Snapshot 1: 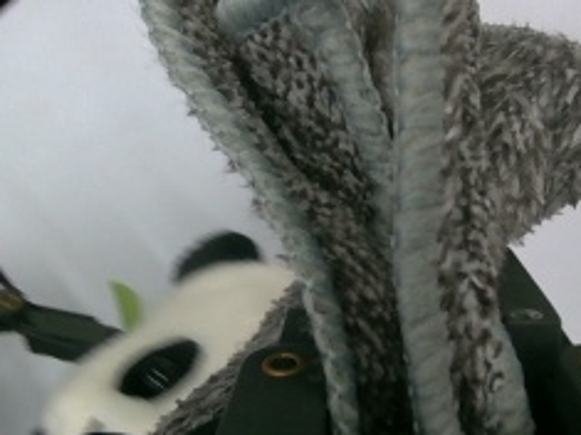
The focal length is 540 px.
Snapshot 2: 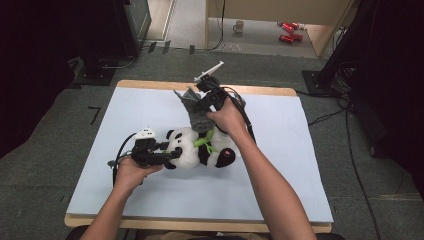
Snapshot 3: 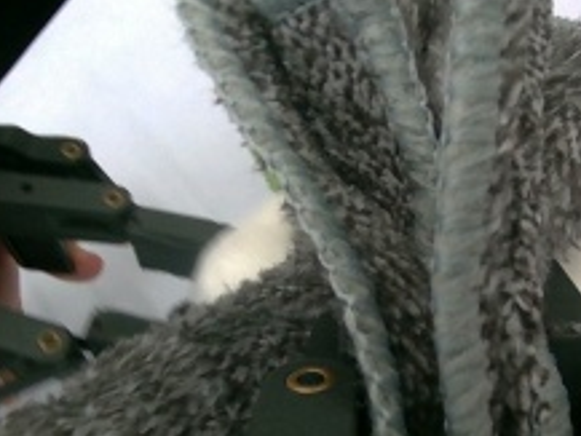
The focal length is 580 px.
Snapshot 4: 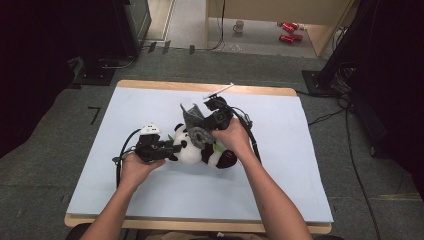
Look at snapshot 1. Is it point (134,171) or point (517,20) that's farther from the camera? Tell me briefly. Point (134,171) lies farther out.
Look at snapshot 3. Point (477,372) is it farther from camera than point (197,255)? no
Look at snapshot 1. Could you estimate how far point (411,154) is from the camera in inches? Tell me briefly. About 2.7 inches from the camera.
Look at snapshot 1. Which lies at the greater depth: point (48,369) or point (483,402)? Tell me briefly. That would be point (48,369).
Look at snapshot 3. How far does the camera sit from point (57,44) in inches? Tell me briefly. It's about 16.3 inches away.
